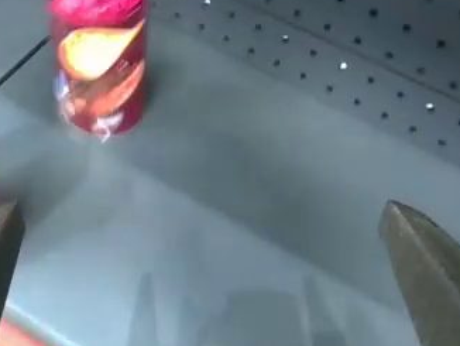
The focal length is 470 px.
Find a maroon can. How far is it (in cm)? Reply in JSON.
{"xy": [98, 6], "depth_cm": 26.3}
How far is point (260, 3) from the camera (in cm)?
37.4
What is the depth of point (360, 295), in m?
0.321
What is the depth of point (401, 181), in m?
0.371
